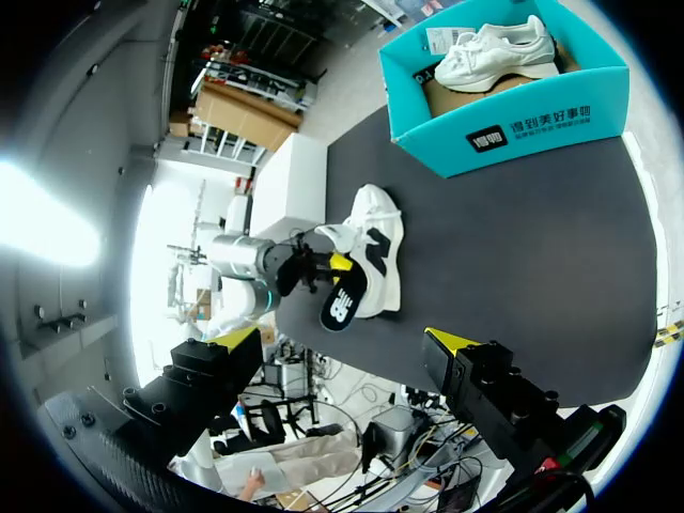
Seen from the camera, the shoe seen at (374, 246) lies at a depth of 44 cm.
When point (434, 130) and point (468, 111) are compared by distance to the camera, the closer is point (468, 111).
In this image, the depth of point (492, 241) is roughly 31 cm.
